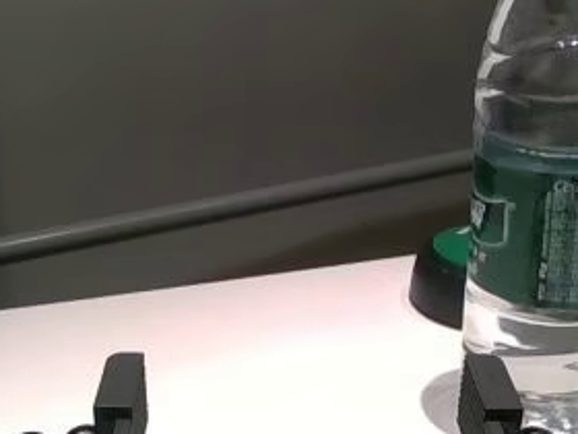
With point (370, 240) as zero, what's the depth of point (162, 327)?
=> -67.9 cm.
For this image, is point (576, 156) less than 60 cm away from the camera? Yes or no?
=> Yes.
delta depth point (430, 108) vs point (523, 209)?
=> 79.4 cm.
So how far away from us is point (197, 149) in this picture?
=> 97.4 cm.
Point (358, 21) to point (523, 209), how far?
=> 74.7 cm.
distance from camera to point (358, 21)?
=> 100.9 cm.
